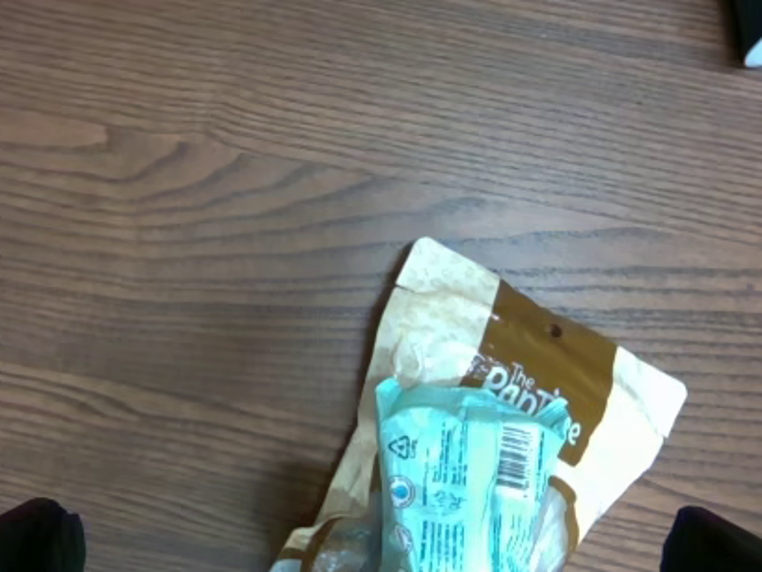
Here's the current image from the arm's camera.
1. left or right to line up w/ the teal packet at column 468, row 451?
Right
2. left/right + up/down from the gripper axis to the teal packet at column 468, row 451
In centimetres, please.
4.3 centimetres to the right / 8.2 centimetres down
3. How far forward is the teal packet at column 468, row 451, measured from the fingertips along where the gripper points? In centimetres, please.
12.5 centimetres
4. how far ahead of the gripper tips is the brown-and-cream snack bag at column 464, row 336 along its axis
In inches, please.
6.4 inches
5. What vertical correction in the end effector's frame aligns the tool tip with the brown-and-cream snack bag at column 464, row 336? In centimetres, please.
4.8 centimetres down
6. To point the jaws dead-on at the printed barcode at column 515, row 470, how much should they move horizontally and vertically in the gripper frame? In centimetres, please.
6.2 centimetres to the right / 8.7 centimetres down
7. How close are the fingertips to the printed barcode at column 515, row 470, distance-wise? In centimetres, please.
16.0 centimetres
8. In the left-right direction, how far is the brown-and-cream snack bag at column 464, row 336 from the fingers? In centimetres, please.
4.5 centimetres to the right
